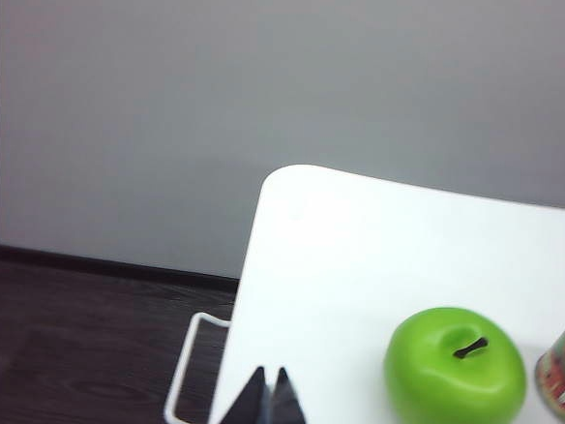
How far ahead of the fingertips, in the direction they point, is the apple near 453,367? 10.1 centimeters in the pointing direction.
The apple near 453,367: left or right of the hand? My answer: right.
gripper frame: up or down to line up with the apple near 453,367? Shift down.
